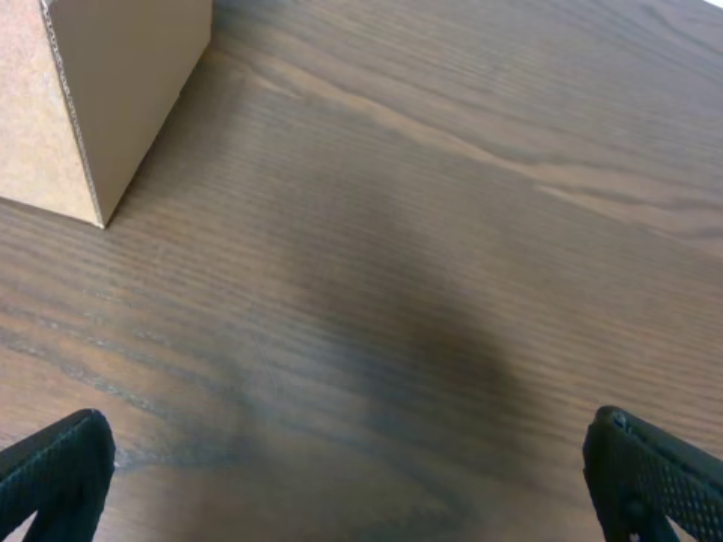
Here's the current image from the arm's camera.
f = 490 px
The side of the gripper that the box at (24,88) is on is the left.
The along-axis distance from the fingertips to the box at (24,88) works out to 7.7 cm.
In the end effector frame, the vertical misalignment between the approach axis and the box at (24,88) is 6.1 cm up.
